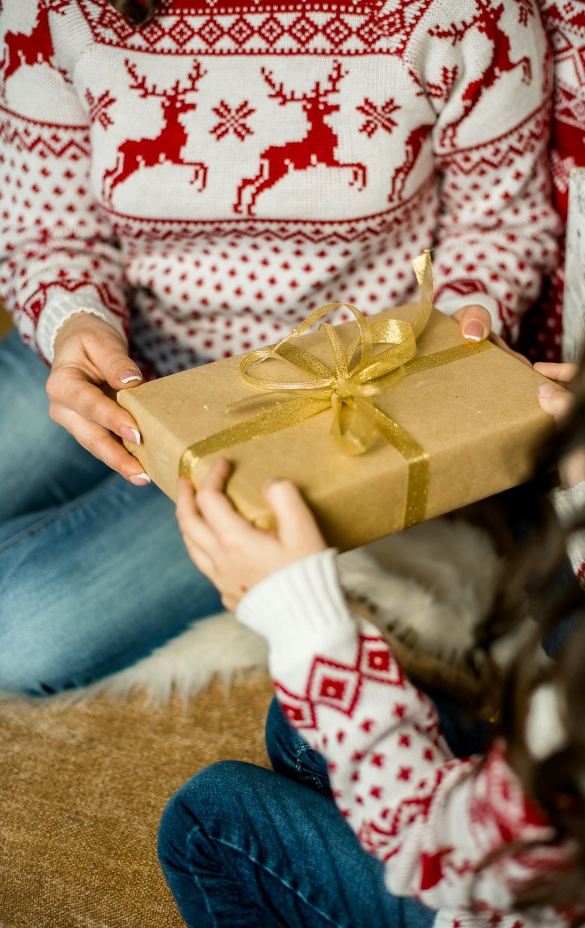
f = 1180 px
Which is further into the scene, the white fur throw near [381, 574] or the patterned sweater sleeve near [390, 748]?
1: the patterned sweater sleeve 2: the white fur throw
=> 2
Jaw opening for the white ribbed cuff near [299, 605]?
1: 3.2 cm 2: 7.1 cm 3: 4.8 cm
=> 2
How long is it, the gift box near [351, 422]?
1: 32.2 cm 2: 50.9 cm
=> 1
